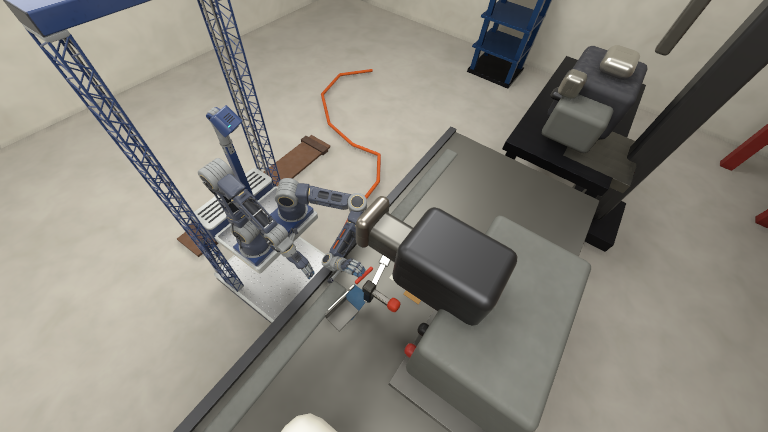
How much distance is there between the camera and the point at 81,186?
289.5cm

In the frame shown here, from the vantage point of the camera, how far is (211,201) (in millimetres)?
1783

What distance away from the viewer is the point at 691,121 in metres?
2.053

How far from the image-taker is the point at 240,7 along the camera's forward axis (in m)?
4.323

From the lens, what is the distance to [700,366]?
2.357 metres

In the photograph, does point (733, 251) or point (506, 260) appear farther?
point (733, 251)

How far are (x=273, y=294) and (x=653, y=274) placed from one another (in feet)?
10.137

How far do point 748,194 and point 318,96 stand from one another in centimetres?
474.5

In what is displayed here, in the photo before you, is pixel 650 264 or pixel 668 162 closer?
pixel 650 264

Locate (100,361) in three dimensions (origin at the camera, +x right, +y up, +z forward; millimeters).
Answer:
(-1831, -940, 2115)

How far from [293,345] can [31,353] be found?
2020 millimetres

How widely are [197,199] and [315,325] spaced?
6.701 feet

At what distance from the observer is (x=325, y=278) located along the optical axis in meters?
1.624

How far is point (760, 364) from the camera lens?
7.857 feet

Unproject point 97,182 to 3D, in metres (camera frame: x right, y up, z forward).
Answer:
(-2.565, 0.300, 2.932)

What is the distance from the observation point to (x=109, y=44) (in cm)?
336.7

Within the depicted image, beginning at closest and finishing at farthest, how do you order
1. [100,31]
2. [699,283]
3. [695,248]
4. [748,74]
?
[748,74], [699,283], [695,248], [100,31]

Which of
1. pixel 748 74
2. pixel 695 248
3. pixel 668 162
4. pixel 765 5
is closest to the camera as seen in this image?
pixel 765 5

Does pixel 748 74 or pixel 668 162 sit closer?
pixel 748 74

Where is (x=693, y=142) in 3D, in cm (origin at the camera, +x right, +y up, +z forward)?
(364.1, 86.5, 385.2)

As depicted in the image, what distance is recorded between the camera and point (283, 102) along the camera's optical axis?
376.1 cm

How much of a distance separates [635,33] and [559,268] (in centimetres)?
400.4

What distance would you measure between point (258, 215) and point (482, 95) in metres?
3.643
